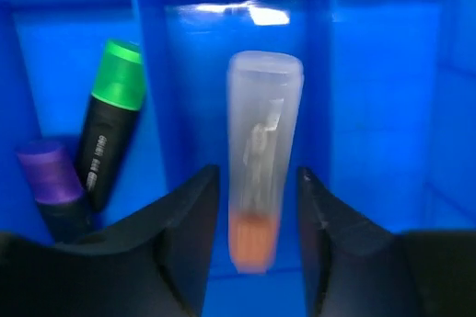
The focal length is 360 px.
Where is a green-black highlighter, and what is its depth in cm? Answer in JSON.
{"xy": [110, 126], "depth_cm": 20.1}
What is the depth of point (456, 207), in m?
0.213
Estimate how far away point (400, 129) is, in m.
0.234
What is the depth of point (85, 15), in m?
0.194
